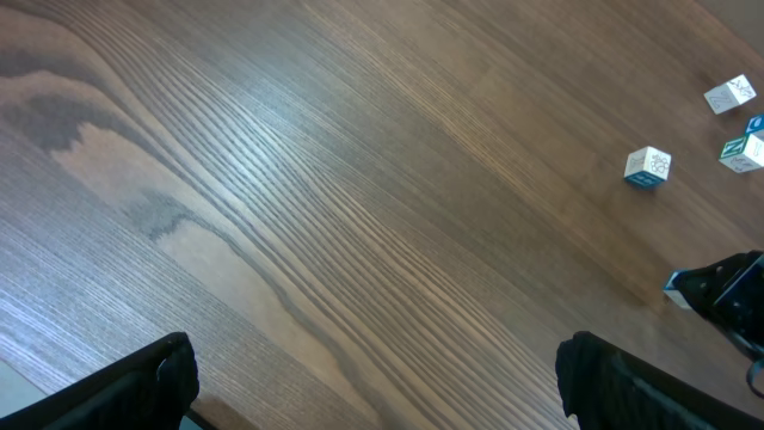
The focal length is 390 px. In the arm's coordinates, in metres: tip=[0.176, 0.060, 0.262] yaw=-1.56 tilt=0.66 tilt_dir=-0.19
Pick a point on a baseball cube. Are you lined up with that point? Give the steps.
Baseball cube: pixel (648, 163)
Spot straight below the gripper: (336, 305)
Offset right in the image ≈ 0.330 m
Offset up in the image ≈ 0.151 m
Image right, in the arm's axes = (cos(yaw), sin(yaw)) = (cos(-1.56), sin(-1.56)) = (0.011, -1.000)
Image up, in the arm's axes = (-sin(yaw), cos(yaw)) = (1.000, 0.011)
Move = offset right · image right + offset up · image up = 0.330 · (0.011, -1.000) + 0.151 · (1.000, 0.011) = (0.155, -0.328) m
Goal = tip + move = (0.176, 0.060) + (0.155, -0.328) = (0.331, -0.268) m
Length of the move = √(0.155² + (-0.328)²) = 0.363 m
Lined up (within 0.02 m)? 0.363 ≥ 0.02, so no
